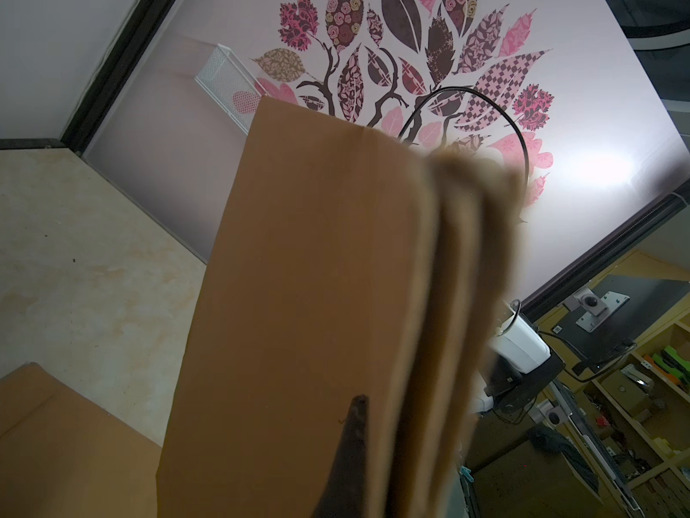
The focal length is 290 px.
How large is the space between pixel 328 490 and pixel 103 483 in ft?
1.395

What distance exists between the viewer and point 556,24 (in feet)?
1.689

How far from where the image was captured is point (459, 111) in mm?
587

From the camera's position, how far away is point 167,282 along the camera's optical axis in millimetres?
579

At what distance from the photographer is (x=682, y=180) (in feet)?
1.908

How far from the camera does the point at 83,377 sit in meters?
0.397

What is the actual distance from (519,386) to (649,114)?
613 millimetres

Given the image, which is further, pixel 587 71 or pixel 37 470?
pixel 587 71

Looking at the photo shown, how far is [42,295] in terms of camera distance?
424 millimetres

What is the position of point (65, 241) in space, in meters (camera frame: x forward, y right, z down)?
(0.494, -0.438, -0.027)

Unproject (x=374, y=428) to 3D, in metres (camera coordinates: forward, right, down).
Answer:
(0.078, 0.008, 0.042)

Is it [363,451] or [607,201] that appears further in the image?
[607,201]

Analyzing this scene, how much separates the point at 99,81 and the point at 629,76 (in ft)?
3.480

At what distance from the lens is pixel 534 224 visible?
655mm

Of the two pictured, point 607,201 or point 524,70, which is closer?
point 524,70

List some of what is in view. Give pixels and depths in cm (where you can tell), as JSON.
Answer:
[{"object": "flat bag", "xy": [39, 448], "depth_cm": 33.2}, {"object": "file bag", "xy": [300, 292]}, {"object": "worktop", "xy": [63, 247], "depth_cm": 48.6}]

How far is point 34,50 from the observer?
0.484 m

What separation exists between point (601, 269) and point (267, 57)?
2.868 feet
